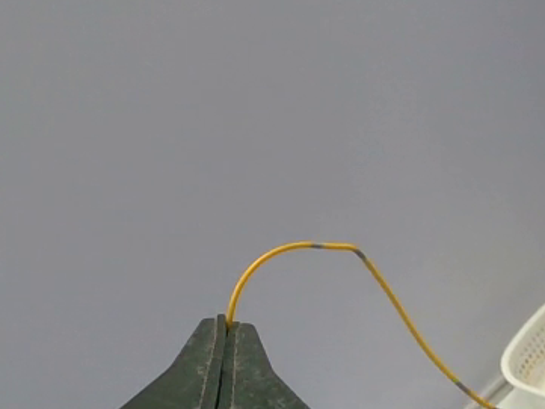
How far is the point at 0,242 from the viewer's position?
62.1 cm

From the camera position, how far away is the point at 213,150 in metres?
0.716

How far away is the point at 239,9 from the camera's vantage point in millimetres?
712

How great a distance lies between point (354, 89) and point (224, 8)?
0.655ft

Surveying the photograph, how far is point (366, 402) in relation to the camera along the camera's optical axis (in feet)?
2.794

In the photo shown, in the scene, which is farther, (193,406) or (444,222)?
(444,222)

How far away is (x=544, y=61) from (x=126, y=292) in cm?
70.5

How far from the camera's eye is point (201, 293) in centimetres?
72.4

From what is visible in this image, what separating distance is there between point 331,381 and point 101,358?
0.329m

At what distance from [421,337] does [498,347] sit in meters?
0.163

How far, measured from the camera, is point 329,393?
824mm

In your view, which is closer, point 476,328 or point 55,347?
point 55,347

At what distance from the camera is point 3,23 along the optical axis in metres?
0.602

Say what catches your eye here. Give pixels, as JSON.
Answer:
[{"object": "thin yellow-orange wire strand", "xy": [296, 246]}]

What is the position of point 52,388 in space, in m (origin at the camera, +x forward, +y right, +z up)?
(0.655, -0.255, -0.212)

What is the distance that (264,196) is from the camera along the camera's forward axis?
29.58 inches

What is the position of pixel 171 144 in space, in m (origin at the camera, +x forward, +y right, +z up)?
(0.693, -0.118, 0.069)

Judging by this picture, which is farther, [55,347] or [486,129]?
[486,129]
